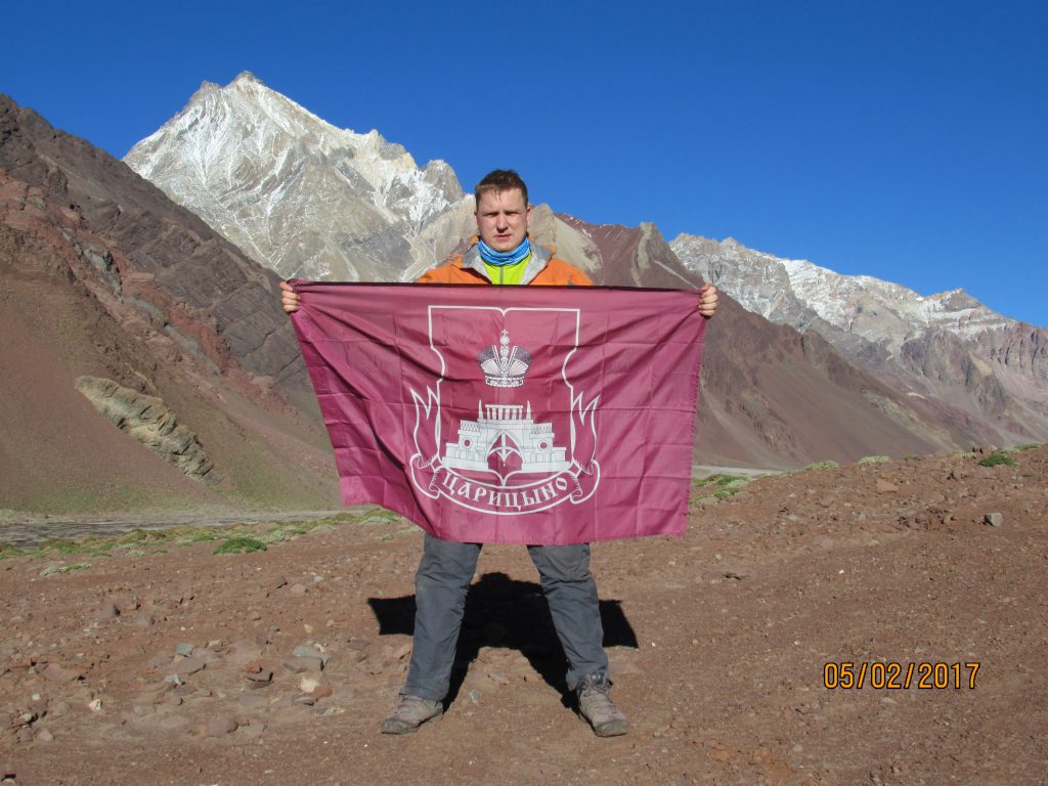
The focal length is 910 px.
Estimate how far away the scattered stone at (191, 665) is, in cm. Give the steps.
Edge pixels: (175, 671), (206, 660)
Physical size ≈ 22.9 cm
Size in the image = √((206 − 175)² + (671 − 660)²) = 33 px
Distance = focal length × physical size / size in the image = 910 × 22.9 / 33 = 631.5 cm
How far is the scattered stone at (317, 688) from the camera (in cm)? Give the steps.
Edge pixels: (299, 687), (331, 687)
Physical size ≈ 21.0 cm
Size in the image = 331 − 299 = 32 px
Distance = focal length × physical size / size in the image = 910 × 21.0 / 32 = 597.2 cm
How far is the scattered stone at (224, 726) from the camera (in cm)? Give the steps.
Edge pixels: (206, 730), (237, 720)
Physical size ≈ 19.2 cm
Size in the image = √((237 − 206)² + (730 − 720)²) = 33 px
Distance = focal length × physical size / size in the image = 910 × 19.2 / 33 = 529.5 cm
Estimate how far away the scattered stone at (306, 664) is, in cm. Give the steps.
Edge pixels: (284, 664), (323, 665)
Physical size ≈ 27.5 cm
Size in the image = √((323 − 284)² + (665 − 664)²) = 39 px
Distance = focal length × physical size / size in the image = 910 × 27.5 / 39 = 641.7 cm
